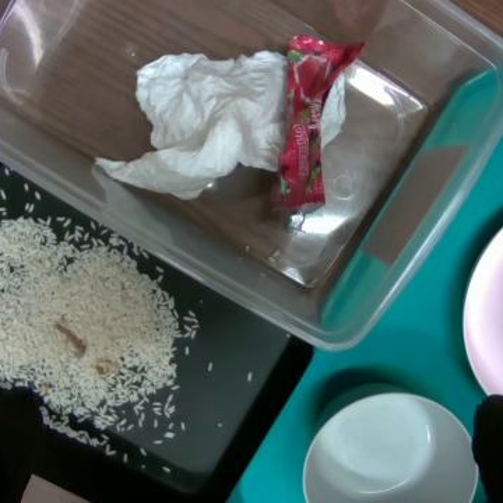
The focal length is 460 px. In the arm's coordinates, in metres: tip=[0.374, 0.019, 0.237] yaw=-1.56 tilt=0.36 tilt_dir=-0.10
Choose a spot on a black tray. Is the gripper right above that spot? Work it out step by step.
Black tray: at (228, 405)
Going straight down, the gripper lands at: (247, 285)
Offset right in the image ≈ -0.012 m
Offset up in the image ≈ -0.110 m
Image right, in the arm's axes = (cos(yaw), sin(yaw)) = (cos(-1.56), sin(-1.56)) = (0.011, -1.000)
Image up, in the arm's axes = (-sin(yaw), cos(yaw)) = (1.000, 0.011)
Move = offset right · image right + offset up · image up = -0.012 · (0.011, -1.000) + (-0.110) · (1.000, 0.011) = (-0.110, 0.011) m
Target = tip + move = (0.374, 0.019) + (-0.110, 0.011) = (0.264, 0.030) m
Length of the move = √((-0.110)² + 0.011²) = 0.111 m
Lined up (within 0.02 m)? 0.111 ≥ 0.02, so no
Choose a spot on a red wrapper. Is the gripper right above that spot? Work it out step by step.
Red wrapper: at (319, 57)
Going straight down, the gripper lands at: (247, 285)
Offset right in the image ≈ 0.047 m
Offset up in the image ≈ 0.140 m
Image right, in the arm's axes = (cos(yaw), sin(yaw)) = (cos(-1.56), sin(-1.56)) = (0.011, -1.000)
Image up, in the arm's axes = (-sin(yaw), cos(yaw)) = (1.000, 0.011)
Move = offset right · image right + offset up · image up = 0.047 · (0.011, -1.000) + 0.140 · (1.000, 0.011) = (0.141, -0.045) m
Target = tip + move = (0.374, 0.019) + (0.141, -0.045) = (0.515, -0.026) m
Length of the move = √(0.141² + (-0.045)²) = 0.148 m
Lined up (within 0.02 m)? 0.148 ≥ 0.02, so no
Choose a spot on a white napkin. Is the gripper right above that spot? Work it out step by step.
White napkin: at (213, 102)
Going straight down, the gripper lands at: (247, 285)
Offset right in the image ≈ -0.022 m
Offset up in the image ≈ 0.108 m
Image right, in the arm's axes = (cos(yaw), sin(yaw)) = (cos(-1.56), sin(-1.56)) = (0.011, -1.000)
Image up, in the arm's axes = (-sin(yaw), cos(yaw)) = (1.000, 0.011)
Move = offset right · image right + offset up · image up = -0.022 · (0.011, -1.000) + 0.108 · (1.000, 0.011) = (0.108, 0.023) m
Target = tip + move = (0.374, 0.019) + (0.108, 0.023) = (0.482, 0.042) m
Length of the move = √(0.108² + 0.023²) = 0.110 m
Lined up (within 0.02 m)? 0.110 ≥ 0.02, so no
